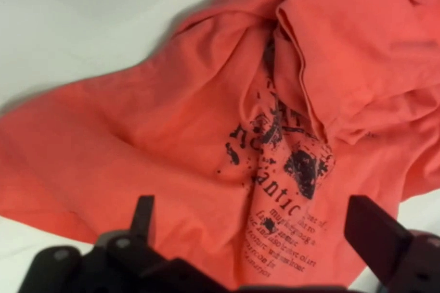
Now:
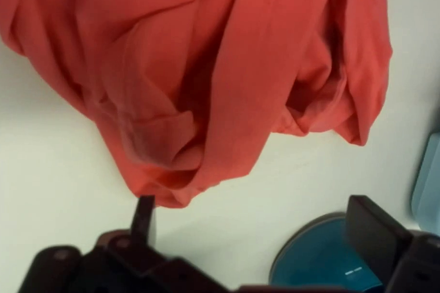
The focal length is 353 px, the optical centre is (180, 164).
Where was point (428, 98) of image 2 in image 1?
out of view
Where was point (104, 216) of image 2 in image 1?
hidden
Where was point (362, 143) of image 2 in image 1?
out of view
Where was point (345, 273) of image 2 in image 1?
out of view
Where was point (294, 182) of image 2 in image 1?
out of view
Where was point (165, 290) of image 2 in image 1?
on the gripper
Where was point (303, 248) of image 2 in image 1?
out of view
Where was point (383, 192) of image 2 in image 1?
out of view
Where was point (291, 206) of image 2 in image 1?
out of view
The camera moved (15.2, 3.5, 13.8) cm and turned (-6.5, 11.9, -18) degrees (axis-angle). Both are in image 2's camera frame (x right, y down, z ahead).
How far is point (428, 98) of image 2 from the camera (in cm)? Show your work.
Match in image 1: out of view, so can't triangulate
Estimated depth ≈ 33.2 cm
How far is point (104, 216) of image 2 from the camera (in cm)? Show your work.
Match in image 1: hidden, so can't triangulate
Estimated depth ≈ 26.3 cm
